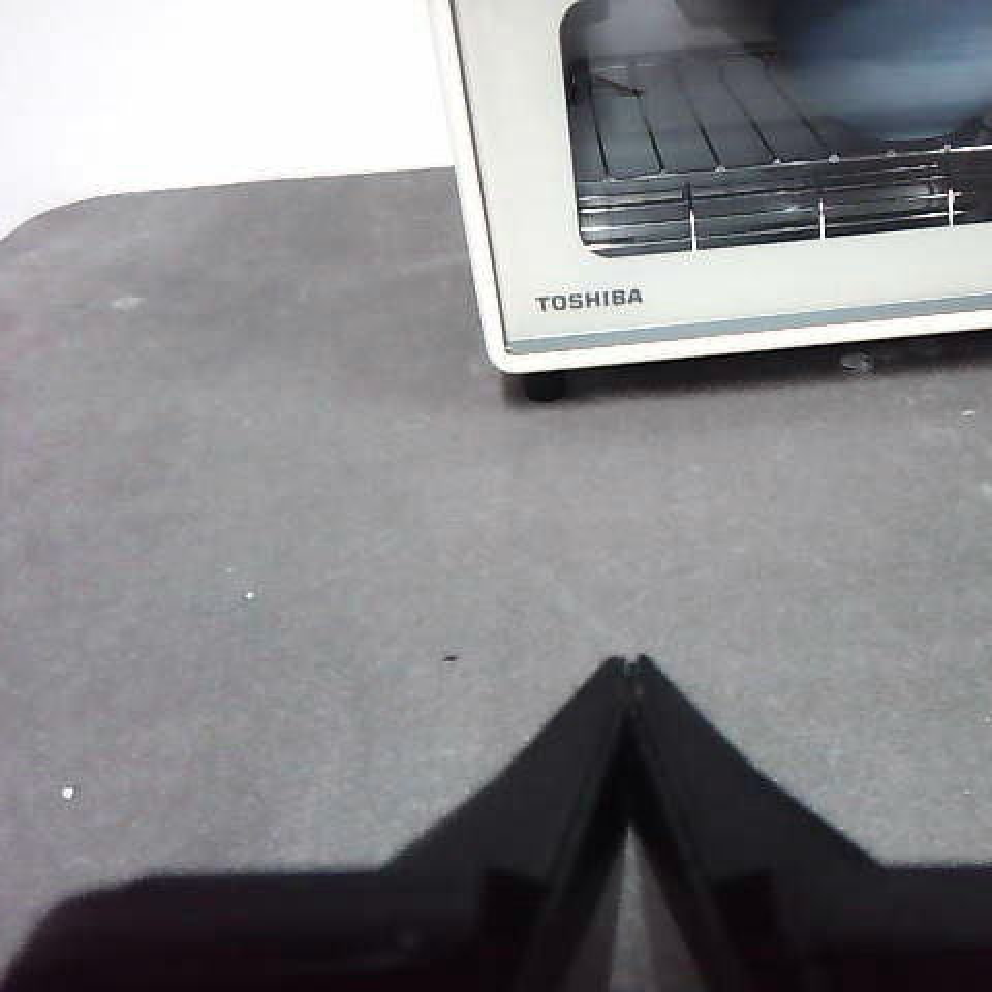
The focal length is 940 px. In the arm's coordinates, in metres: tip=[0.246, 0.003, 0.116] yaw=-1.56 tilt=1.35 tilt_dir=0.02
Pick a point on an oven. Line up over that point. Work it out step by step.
Oven: pixel (697, 176)
Where the gripper would land: below the picture
Offset right in the picture ~ 0.026 m
Offset up in the picture ~ 0.265 m
Picture right, in the arm's axes = (cos(yaw), sin(yaw)) = (cos(-1.56), sin(-1.56)) = (0.011, -1.000)
Picture up, in the arm's axes = (-sin(yaw), cos(yaw)) = (1.000, 0.011)
Move = offset right * picture right + offset up * picture up = 0.026 * (0.011, -1.000) + 0.265 * (1.000, 0.011) = (0.265, -0.023) m
New position = tip + move = (0.246, 0.003) + (0.265, -0.023) = (0.511, -0.020) m
Distance to move = sqrt(0.265**2 + (-0.023)**2) = 0.266 m
Lined up before the move (within 0.02 m)? 0.266 >= 0.02, so no
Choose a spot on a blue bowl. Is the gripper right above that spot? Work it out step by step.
Blue bowl: pixel (904, 71)
Where the gripper would land: below the picture
Offset right in the picture ~ 0.099 m
Offset up in the picture ~ 0.269 m
Picture right, in the arm's axes = (cos(yaw), sin(yaw)) = (cos(-1.56), sin(-1.56)) = (0.011, -1.000)
Picture up, in the arm's axes = (-sin(yaw), cos(yaw)) = (1.000, 0.011)
Move = offset right * picture right + offset up * picture up = 0.099 * (0.011, -1.000) + 0.269 * (1.000, 0.011) = (0.270, -0.096) m
New position = tip + move = (0.246, 0.003) + (0.270, -0.096) = (0.516, -0.093) m
Distance to move = sqrt(0.270**2 + (-0.096)**2) = 0.287 m
Lined up (within 0.02 m)? 0.287 >= 0.02, so no
